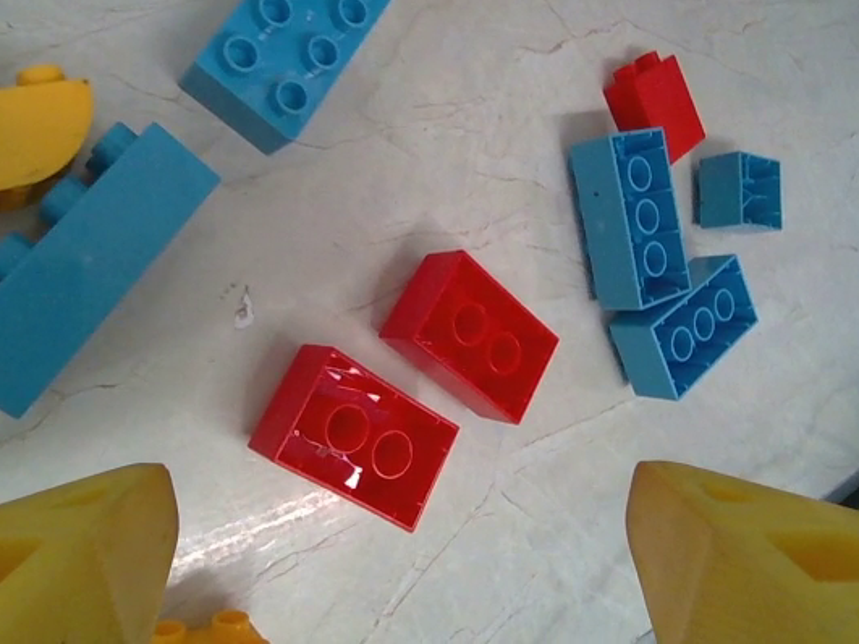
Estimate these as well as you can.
> In the frame, are the jaws right or left of the long blue brick seen at (4, 345)?
Right.
> Which sideways move, left or right, lines the gripper up with the red lego seen at (457, 324)?
Right.
> If a person carried the long blue brick seen at (4, 345) to the red lego seen at (457, 324), would they be moving it farther from the camera or closer to the camera?
Farther.
